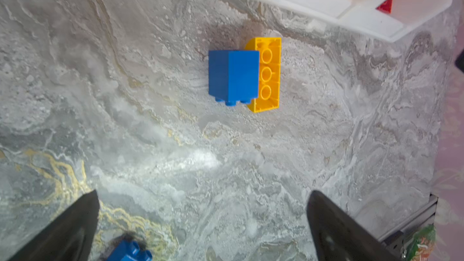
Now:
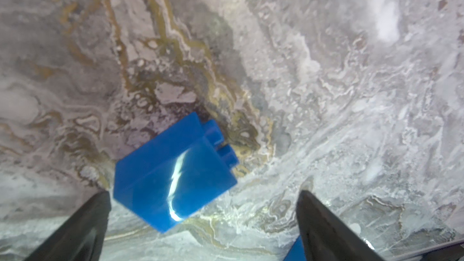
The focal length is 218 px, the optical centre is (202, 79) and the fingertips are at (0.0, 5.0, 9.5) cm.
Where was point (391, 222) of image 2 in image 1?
[293, 254]
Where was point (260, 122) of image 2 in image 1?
[162, 229]
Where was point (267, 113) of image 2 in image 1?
[164, 223]
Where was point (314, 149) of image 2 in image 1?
[203, 230]
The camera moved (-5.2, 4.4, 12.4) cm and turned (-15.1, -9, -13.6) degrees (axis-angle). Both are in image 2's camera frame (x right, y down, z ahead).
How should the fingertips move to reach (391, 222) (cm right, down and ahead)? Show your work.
Same point in image 1: (293, 254)
Lens distortion: small
Corrected for the turn = (293, 254) rotated by (15.1, 9, 13.6) degrees = (283, 199)
Disparity in x = 283 − 391 = -108 px
Pixels from centre = 283 − 202 = 81 px
Depth = (focal length × move right − pixels from centre × move ahead) / disparity = (218 × (-5.2) − 81 × 12.4) / (-108) = (-1133.6 − 1004.4) / (-108) = -2138 / (-108) = 19.8 cm
Right of the camera ≈ 17.2 cm
Down from the camera ≈ 12.3 cm
Offset = (right, down, depth) − fingertips = (17.2, 12.3, 19.8) − (0.0, 5.0, 9.5) = (17.2, 7.3, 10.3) cm
Between the fingers? no
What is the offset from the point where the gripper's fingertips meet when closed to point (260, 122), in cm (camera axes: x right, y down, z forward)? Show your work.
Same point in image 1: (162, 229)
Lens distortion: small
Corrected for the turn = (162, 229) rotated by (15.1, 9, 13.6) degrees = (176, 146)
Disparity in x = 176 − 260 = -84 px
Pixels from centre = 176 − 202 = -26 px
Depth = (focal length × move right − pixels from centre × move ahead) / disparity = (218 × (-5.2) − (-26) × 12.4) / (-84) = (-1133.6 − (-322.4)) / (-84) = -811.2 / (-84) = 9.7 cm
Right of the camera = (x − centre x) × depth / focal length = (260 − 202) × 9.7 / 218 = 2.6 cm
Down from the camera = (y − centre y) × depth / focal length = (122 − 79) × 9.7 / 218 = 1.9 cm
Offset = (right, down, depth) − fingertips = (2.6, 1.9, 9.7) − (0.0, 5.0, 9.5) = (2.6, -3.1, 0.2) cm
Between the fingers? no
